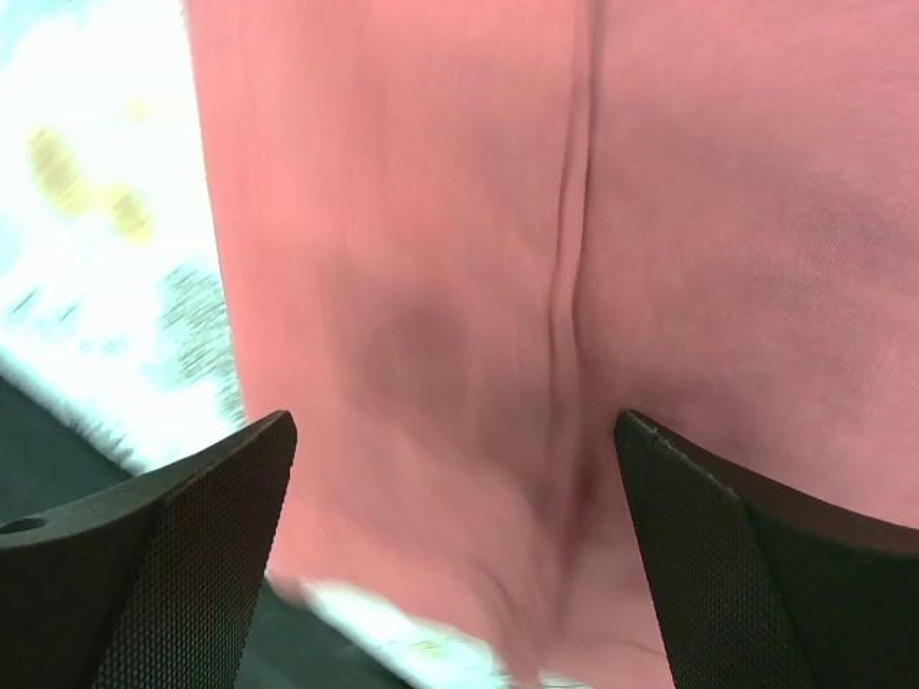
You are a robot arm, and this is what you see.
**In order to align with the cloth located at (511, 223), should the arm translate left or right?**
Right

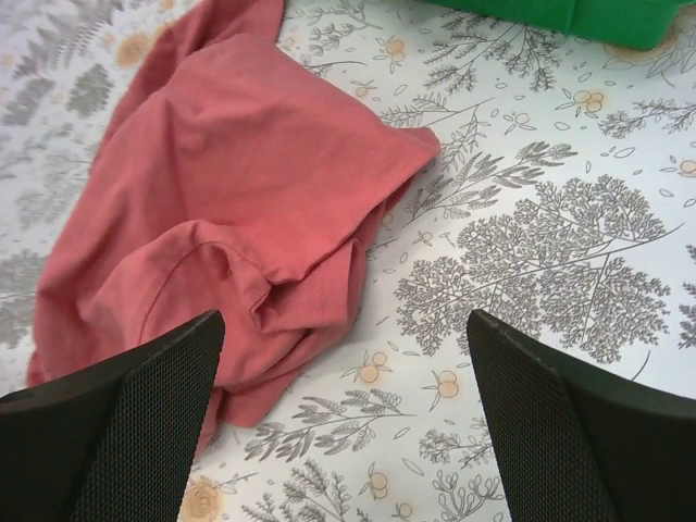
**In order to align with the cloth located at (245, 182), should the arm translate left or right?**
Left

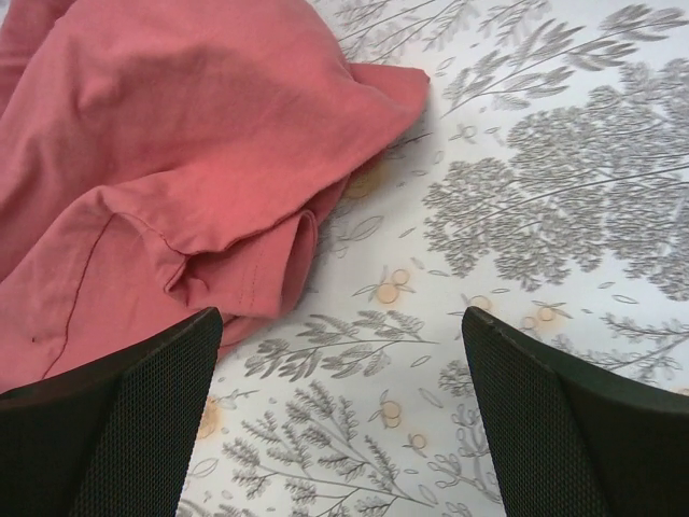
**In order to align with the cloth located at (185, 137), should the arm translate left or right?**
Left

